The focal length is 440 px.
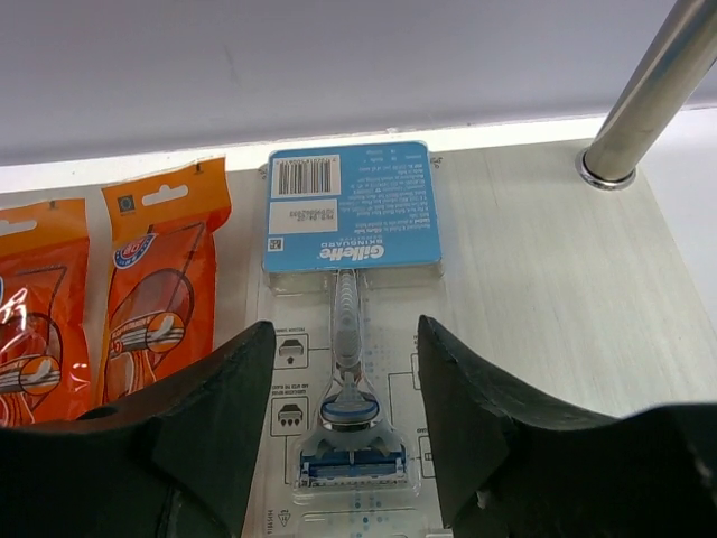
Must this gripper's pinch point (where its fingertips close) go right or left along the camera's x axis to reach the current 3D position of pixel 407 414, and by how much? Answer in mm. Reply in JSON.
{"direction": "right", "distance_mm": 25}

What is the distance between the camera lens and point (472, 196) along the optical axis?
0.235 meters

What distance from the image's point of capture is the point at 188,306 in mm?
180

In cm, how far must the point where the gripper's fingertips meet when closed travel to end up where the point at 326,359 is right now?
5.4

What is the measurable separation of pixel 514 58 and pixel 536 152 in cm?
8.7

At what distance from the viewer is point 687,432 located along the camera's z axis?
0.033 m

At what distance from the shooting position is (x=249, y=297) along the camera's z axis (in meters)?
0.213

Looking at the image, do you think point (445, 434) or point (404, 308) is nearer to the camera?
point (445, 434)

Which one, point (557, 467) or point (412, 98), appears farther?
point (412, 98)

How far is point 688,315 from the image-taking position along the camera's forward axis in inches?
7.88

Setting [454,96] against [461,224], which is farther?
[454,96]

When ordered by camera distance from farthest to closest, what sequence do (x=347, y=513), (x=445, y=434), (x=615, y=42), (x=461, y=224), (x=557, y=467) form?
(x=615, y=42) > (x=461, y=224) > (x=347, y=513) > (x=445, y=434) > (x=557, y=467)

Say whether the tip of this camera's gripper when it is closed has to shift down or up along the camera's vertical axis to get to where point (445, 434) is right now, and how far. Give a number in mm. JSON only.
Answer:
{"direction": "down", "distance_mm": 18}

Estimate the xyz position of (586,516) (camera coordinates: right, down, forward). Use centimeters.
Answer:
(2.4, 2.6, 4.6)

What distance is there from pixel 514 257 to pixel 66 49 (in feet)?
0.965

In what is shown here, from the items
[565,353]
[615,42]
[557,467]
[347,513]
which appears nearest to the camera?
[557,467]

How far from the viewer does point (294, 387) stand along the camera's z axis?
0.194 metres

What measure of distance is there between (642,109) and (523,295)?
0.315ft

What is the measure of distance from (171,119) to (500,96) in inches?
9.34

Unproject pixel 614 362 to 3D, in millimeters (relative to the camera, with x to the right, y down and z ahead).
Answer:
(111, 40, 192)

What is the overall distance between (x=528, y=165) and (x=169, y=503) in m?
0.232

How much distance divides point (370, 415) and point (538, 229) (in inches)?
4.97

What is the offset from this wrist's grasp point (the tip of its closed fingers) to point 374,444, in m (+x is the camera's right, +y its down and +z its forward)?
(0.011, 0.048, 0.022)

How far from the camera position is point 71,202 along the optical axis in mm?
217

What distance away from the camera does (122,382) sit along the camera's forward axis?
171 millimetres

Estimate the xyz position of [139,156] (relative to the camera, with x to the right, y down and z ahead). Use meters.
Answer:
(-0.172, -0.090, 0.341)

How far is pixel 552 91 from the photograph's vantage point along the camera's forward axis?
315 mm
